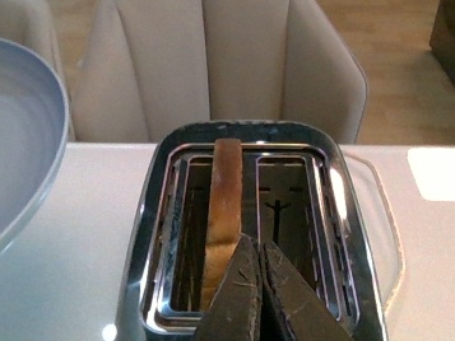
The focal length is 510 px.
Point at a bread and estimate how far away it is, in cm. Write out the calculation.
Pixel: (223, 227)
Edge pixels: (208, 223), (240, 226)
Span in the image = √((240 - 208)² + (226 - 223)²) = 32 px
True span ≈ 1.9 cm
Distance from the camera = focal length × true span / span in the image = 510 × 1.9 / 32 = 30.3 cm
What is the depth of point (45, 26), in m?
0.811
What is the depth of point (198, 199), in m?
0.398
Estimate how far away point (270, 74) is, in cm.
90.7
